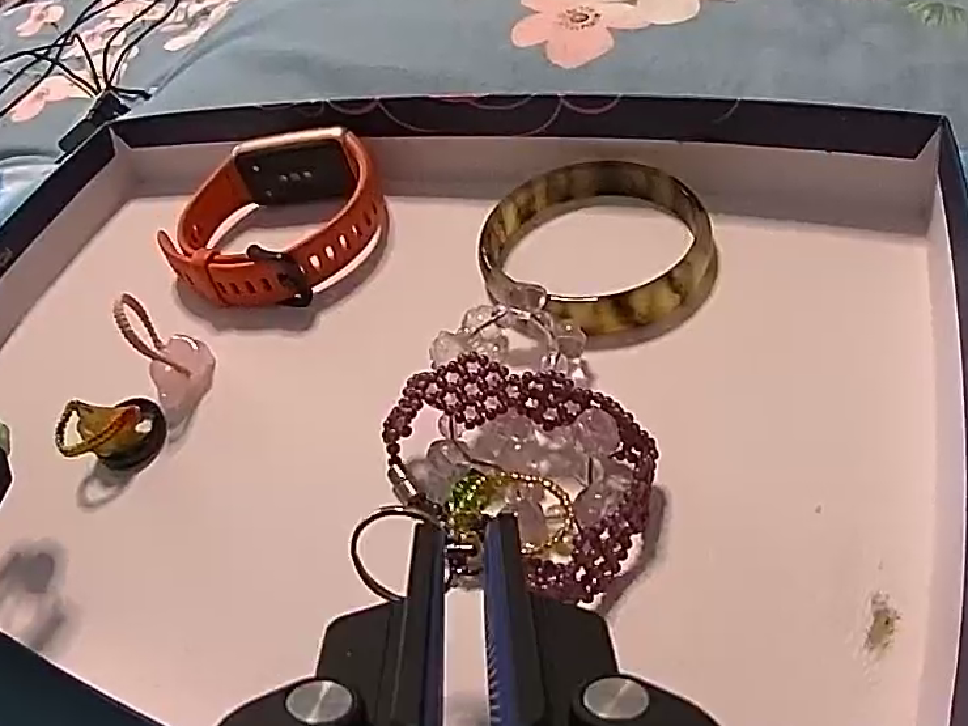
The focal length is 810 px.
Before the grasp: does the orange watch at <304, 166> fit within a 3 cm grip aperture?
no
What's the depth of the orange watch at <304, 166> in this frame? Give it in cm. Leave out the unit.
25.4
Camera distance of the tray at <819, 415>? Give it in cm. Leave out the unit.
16.3
